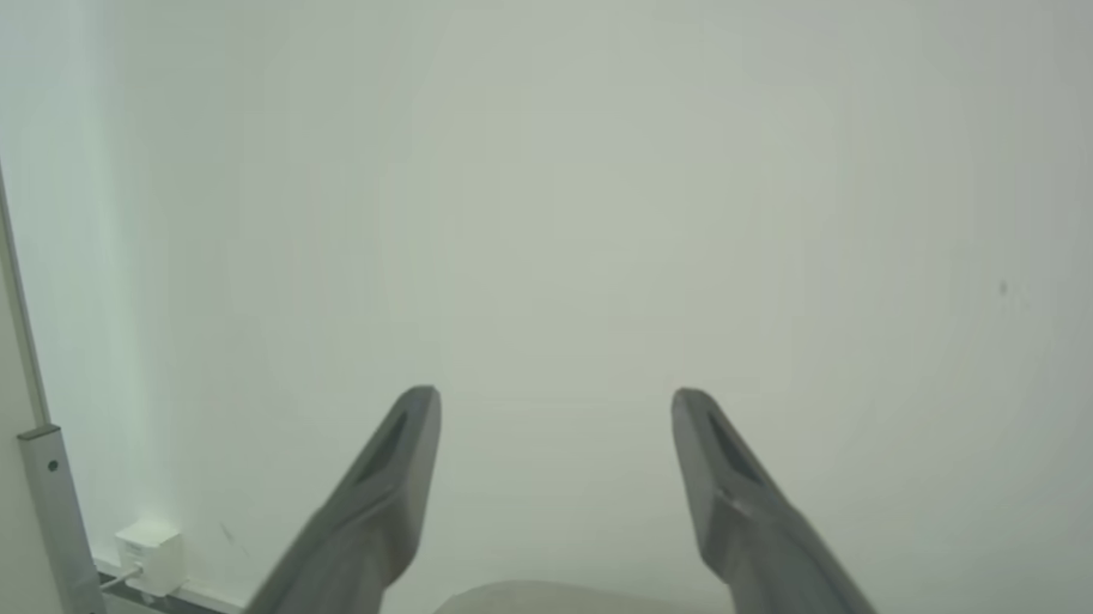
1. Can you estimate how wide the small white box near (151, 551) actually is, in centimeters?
About 9.5 cm.
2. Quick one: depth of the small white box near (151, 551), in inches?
About 32.1 in.
